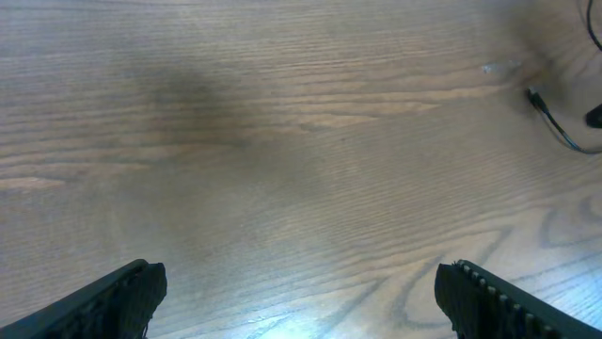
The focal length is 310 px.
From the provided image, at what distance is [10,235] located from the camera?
0.865ft

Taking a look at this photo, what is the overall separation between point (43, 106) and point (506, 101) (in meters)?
0.58

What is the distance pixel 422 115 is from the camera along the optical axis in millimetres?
407

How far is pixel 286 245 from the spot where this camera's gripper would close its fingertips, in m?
0.23

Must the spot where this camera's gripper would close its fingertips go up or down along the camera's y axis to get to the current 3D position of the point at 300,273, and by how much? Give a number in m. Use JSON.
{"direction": "down", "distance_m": 0.073}

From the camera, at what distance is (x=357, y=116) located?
382 mm

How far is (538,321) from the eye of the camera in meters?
0.06

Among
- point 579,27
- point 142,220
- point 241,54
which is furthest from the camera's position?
point 579,27

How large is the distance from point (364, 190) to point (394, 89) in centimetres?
14.9

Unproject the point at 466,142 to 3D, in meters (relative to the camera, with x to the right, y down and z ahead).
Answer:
(0.221, -0.037, 0.413)

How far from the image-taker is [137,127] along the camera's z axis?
12.38 inches

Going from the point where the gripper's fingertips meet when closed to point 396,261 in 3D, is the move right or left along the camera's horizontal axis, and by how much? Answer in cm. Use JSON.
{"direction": "right", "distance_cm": 10.6}

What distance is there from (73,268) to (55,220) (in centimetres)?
4.7

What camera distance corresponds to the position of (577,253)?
16.04 inches

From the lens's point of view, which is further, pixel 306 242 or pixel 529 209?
pixel 529 209

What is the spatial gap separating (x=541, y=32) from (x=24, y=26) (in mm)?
731

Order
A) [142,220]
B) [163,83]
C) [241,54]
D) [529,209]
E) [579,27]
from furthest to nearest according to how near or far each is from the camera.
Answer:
[579,27] > [529,209] > [241,54] > [163,83] > [142,220]

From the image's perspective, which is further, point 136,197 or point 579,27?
point 579,27

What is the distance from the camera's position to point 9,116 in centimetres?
28.9

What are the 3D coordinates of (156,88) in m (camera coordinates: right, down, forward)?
(-0.160, -0.089, 0.331)

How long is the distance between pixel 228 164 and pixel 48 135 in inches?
6.77

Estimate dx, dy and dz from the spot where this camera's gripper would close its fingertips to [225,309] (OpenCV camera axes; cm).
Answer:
(-7.3, 9.9, 19.4)

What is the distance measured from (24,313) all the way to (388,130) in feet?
1.32

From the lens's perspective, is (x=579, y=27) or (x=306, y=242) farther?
(x=579, y=27)

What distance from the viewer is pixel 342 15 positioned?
423mm

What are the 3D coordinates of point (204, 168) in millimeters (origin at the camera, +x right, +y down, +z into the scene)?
(-103, -2, 320)

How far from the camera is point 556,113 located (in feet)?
1.55
